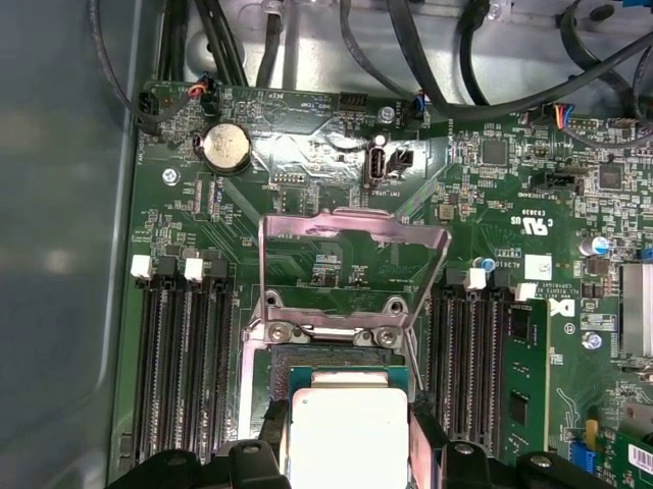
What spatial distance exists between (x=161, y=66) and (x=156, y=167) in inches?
2.11

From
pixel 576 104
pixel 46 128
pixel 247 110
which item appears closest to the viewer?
pixel 46 128

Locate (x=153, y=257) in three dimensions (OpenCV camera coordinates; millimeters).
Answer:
(-74, 3, 175)

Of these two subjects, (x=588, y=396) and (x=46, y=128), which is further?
(x=588, y=396)

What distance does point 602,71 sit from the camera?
0.587 feet

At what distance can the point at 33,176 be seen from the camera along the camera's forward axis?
117 millimetres

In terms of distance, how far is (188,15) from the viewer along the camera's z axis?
0.661 feet

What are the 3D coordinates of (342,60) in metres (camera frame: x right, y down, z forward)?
(0.009, -0.096, 0.203)

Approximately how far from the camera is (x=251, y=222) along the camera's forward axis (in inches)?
7.11

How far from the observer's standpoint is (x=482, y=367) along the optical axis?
0.179m

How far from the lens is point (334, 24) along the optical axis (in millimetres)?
204

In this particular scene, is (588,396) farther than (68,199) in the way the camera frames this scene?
Yes

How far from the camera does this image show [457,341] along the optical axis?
17.9 centimetres

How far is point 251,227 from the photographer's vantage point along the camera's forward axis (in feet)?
0.592

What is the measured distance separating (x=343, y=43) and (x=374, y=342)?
148 mm

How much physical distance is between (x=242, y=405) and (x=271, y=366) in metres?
0.022

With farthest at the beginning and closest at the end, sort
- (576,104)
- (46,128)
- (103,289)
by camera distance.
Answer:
(576,104) → (103,289) → (46,128)

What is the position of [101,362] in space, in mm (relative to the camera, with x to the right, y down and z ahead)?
(-91, 46, 163)

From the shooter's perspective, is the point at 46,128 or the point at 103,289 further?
the point at 103,289

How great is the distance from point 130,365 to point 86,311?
0.108ft

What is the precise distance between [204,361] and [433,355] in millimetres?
100

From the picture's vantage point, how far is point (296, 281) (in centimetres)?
18.0

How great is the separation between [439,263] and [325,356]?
0.066 m
